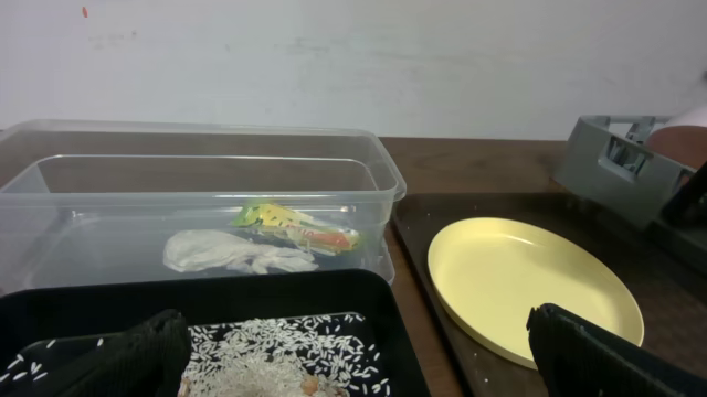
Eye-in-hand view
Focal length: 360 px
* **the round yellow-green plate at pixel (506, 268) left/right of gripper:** Right.
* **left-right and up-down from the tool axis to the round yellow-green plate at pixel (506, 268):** 6.0 in right, 5.9 in down.
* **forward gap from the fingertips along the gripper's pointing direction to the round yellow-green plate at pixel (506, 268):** 8.8 in.
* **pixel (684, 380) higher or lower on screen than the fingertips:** Lower.
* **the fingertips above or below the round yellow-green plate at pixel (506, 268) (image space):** Below.
